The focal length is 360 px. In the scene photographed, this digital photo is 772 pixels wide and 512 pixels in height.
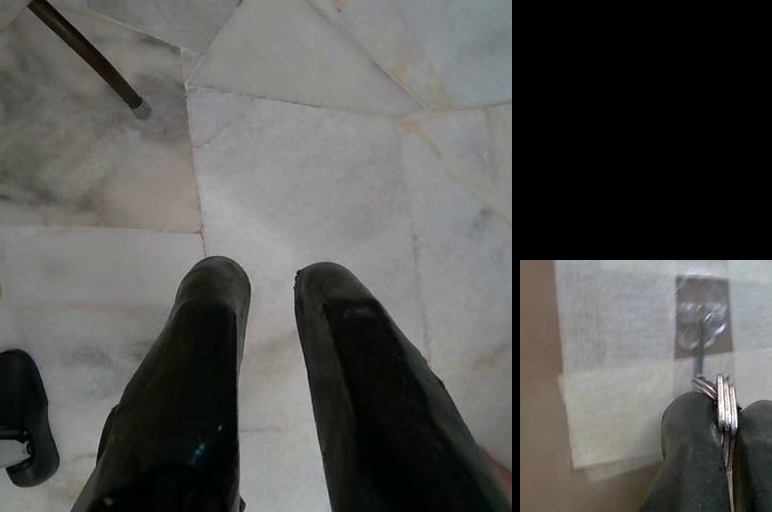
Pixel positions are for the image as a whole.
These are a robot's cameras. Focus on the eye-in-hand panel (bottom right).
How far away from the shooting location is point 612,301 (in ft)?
0.342

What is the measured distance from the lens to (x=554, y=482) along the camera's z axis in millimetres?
107

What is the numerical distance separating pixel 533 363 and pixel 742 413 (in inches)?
2.24

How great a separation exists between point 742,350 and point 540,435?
75mm

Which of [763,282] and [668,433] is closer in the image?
[668,433]

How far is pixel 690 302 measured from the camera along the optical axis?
0.380ft

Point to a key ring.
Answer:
[723,404]

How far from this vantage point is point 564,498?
0.110 metres

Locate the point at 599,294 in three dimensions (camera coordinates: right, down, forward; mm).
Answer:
(-12, -25, 102)

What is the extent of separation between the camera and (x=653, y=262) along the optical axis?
10.7cm

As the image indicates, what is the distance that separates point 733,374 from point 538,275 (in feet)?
0.239

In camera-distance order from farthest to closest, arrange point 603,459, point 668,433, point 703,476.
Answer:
1. point 603,459
2. point 668,433
3. point 703,476

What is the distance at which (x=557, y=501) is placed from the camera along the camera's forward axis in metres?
0.109

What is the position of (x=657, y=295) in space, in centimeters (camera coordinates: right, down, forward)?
(0.4, -2.7, 11.0)

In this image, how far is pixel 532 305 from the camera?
9.5 centimetres

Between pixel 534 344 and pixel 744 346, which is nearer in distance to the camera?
pixel 534 344

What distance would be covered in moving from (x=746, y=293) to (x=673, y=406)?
0.053 m

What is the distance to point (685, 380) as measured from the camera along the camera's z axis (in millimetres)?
121
